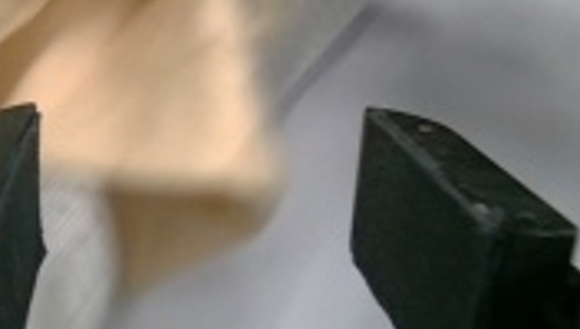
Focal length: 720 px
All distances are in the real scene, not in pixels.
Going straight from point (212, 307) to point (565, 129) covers 14 centimeters.
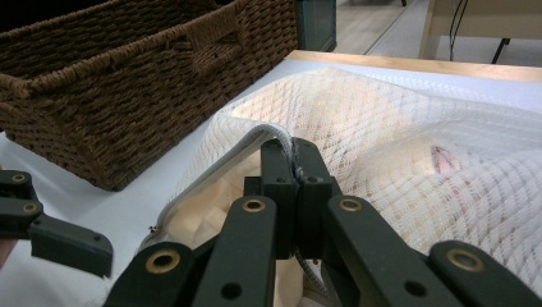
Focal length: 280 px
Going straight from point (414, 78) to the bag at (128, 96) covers 33 centimeters.
